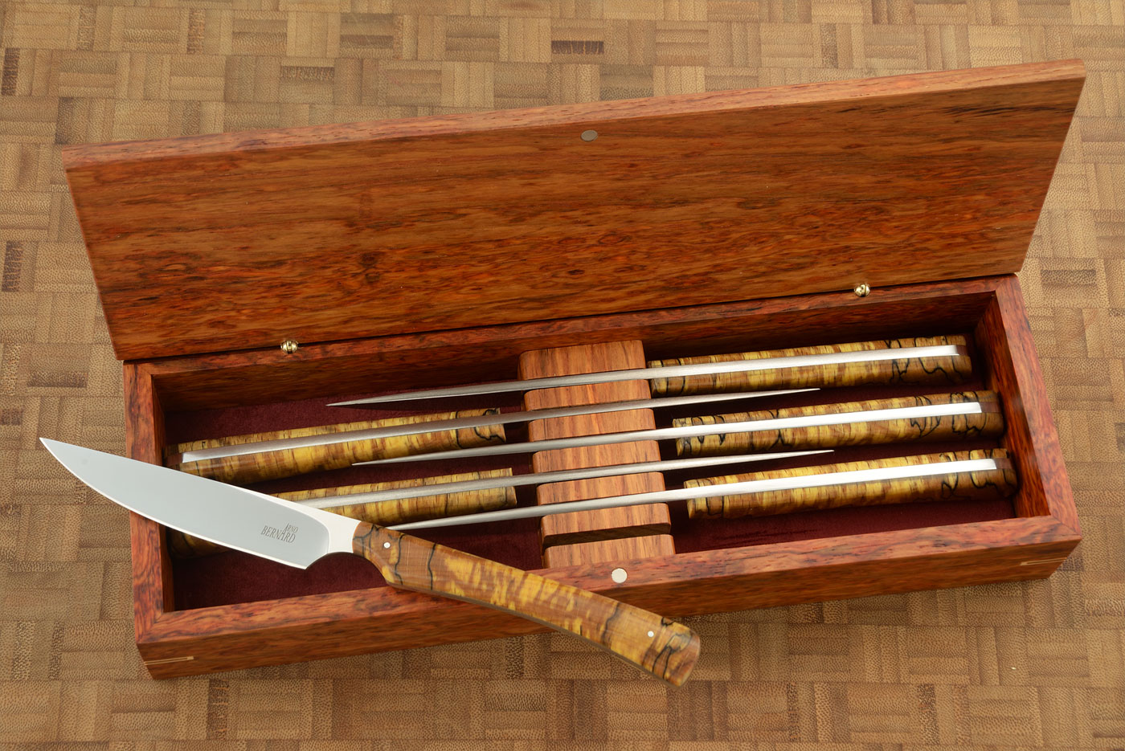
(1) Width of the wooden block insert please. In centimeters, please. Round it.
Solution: 4
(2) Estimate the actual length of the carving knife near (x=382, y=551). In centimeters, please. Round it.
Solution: 22
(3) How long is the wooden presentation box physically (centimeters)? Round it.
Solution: 29
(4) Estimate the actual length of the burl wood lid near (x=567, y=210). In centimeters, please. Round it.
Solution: 31
